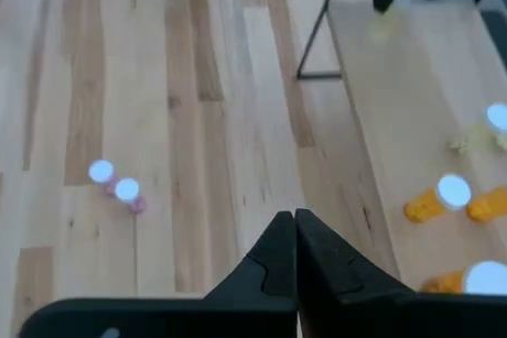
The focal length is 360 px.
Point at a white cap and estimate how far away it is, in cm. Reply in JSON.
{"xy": [453, 192], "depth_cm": 27.5}
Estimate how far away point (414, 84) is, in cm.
39.0
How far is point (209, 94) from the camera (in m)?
0.53
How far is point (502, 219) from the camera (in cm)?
33.7
